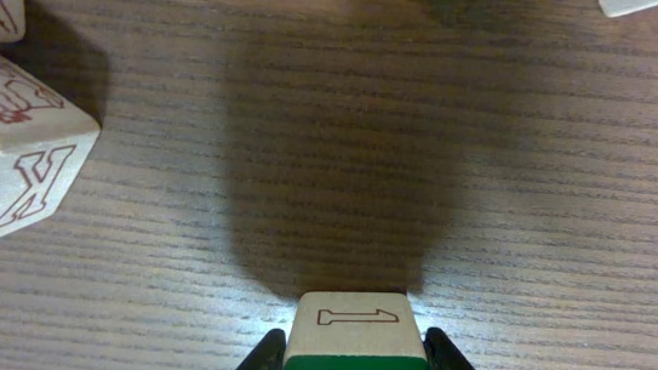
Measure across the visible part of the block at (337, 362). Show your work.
Physical span ≈ 2.7 cm
Opposite edges: (284, 362), (427, 362)
Span in pixels = 427 − 284 = 143 px
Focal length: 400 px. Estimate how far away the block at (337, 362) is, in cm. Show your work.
Distance = focal length × physical span ÷ span in pixels = 400 × 2.7 ÷ 143 = 7.6 cm
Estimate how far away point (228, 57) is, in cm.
9.1
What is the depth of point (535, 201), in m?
0.102
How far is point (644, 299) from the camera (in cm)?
11.0
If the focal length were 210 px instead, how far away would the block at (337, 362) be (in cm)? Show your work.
Distance = focal length × physical span ÷ span in pixels = 210 × 2.7 ÷ 143 = 4.0 cm
